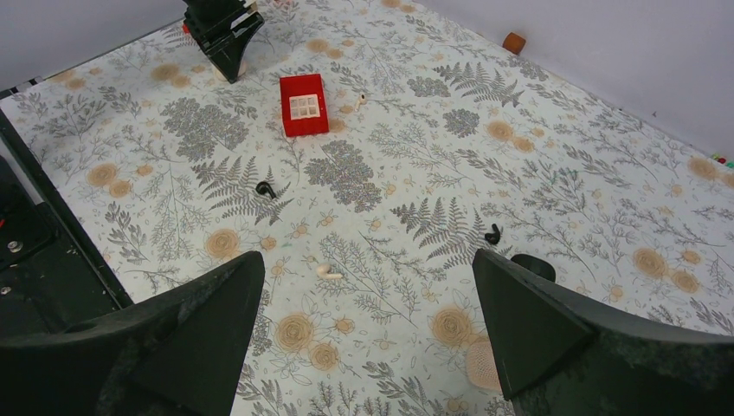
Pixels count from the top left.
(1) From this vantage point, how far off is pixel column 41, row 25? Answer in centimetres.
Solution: About 64.5 centimetres
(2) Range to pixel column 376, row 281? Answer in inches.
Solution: About 17.3 inches
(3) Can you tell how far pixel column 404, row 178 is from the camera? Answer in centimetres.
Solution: About 51.8 centimetres
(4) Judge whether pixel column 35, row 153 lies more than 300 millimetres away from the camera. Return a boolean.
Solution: True
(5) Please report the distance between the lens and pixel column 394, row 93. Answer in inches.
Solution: About 24.1 inches
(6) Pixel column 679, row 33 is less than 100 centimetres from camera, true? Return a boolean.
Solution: True
